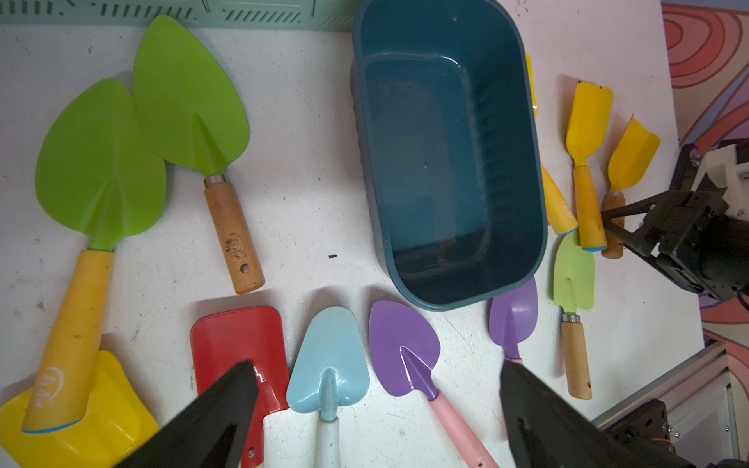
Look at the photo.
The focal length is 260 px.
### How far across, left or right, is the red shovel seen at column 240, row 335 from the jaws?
Left: 10.7 centimetres.

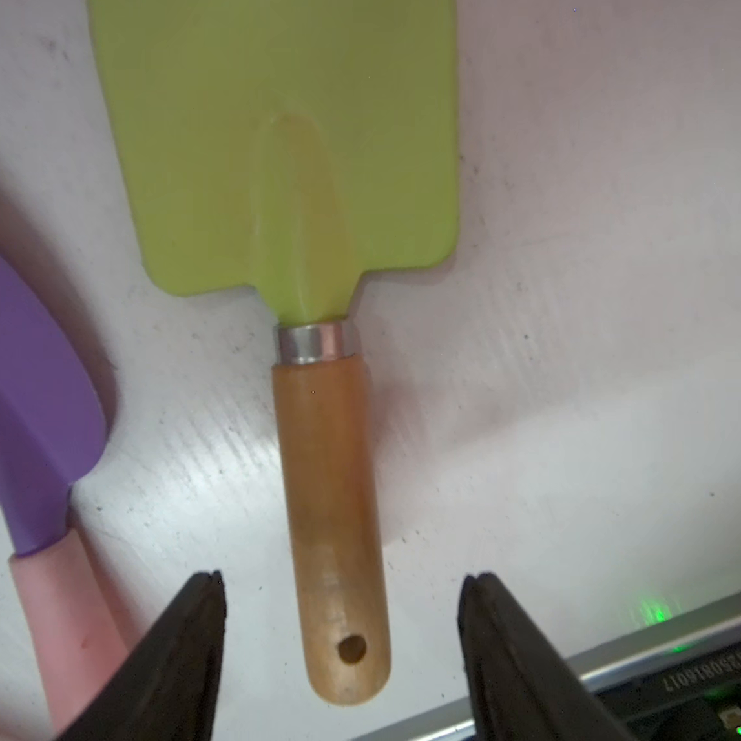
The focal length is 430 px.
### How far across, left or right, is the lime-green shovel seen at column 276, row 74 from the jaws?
Left: 1.7 centimetres.

